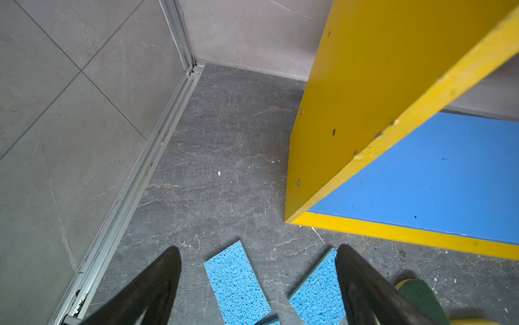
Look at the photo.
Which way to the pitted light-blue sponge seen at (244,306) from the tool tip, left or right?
Left
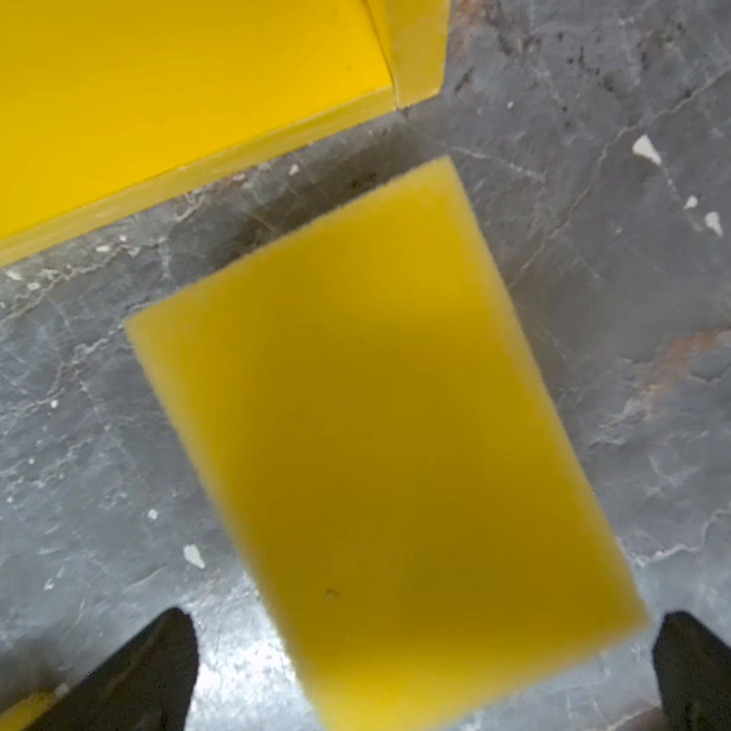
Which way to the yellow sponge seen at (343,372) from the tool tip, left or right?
Left
